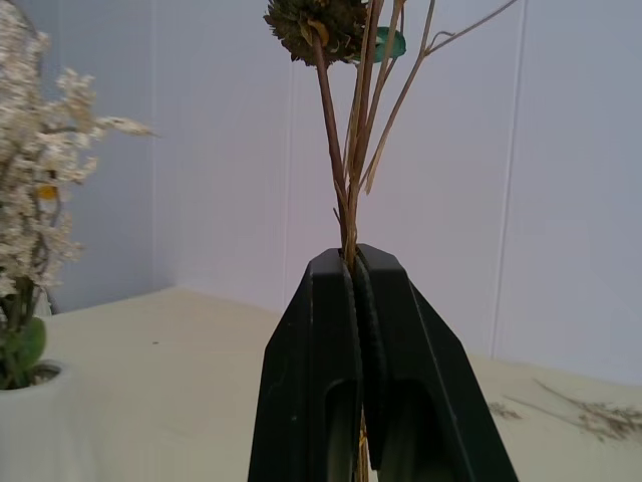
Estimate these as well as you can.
[INFO] the surface at (x=540, y=364) camera depth: 55.1 centimeters
[INFO] nearest pick (the surface at (x=483, y=290), the surface at (x=29, y=266)): the surface at (x=29, y=266)
[INFO] the surface at (x=380, y=337) / the surface at (x=314, y=262) distance: 2.4 centimeters
